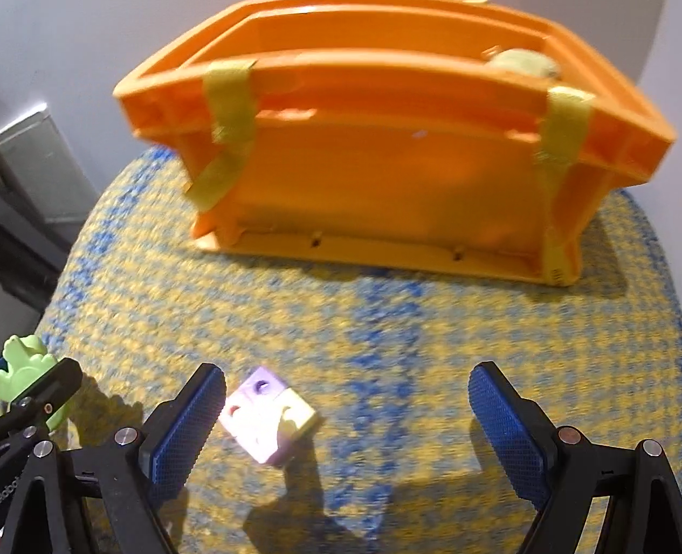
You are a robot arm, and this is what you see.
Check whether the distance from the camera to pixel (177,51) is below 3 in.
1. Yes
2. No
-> 2
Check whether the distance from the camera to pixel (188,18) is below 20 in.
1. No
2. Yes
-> 2
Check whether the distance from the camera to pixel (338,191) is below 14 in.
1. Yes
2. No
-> 1
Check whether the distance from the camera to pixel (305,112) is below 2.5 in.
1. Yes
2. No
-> 2
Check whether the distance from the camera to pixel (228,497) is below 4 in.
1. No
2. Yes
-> 1
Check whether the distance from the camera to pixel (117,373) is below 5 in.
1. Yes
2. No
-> 2
